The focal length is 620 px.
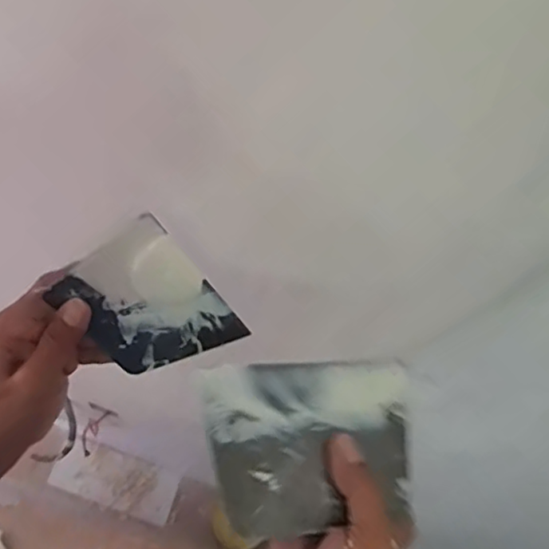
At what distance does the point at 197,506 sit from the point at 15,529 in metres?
0.831

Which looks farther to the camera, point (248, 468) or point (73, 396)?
point (73, 396)

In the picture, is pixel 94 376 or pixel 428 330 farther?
pixel 94 376

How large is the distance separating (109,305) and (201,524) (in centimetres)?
187.1

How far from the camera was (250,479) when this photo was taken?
0.373 meters

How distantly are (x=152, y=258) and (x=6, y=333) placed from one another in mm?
111

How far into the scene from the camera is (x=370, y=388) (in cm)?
41.8

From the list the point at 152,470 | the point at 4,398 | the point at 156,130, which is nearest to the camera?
the point at 4,398

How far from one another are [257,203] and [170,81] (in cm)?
16.8

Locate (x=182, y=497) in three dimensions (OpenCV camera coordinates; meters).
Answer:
(-0.318, 0.740, 2.185)

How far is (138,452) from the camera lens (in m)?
2.201

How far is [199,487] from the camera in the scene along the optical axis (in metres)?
2.189

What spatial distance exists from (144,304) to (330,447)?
157mm

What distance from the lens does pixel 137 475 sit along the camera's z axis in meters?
2.194

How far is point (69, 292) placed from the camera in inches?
16.23

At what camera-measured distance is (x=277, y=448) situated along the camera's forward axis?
1.271ft

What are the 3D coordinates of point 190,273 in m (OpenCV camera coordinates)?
(-0.059, -0.002, 0.428)

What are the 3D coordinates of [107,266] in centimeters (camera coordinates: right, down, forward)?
(-11.2, -0.6, 40.9)

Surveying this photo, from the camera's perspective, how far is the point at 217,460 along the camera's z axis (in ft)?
1.220

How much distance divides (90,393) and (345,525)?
1359mm

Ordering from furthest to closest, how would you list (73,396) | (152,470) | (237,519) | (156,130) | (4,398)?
(152,470) > (73,396) > (156,130) > (4,398) > (237,519)

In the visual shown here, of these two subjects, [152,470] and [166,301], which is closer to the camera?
[166,301]

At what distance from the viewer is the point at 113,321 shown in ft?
1.467
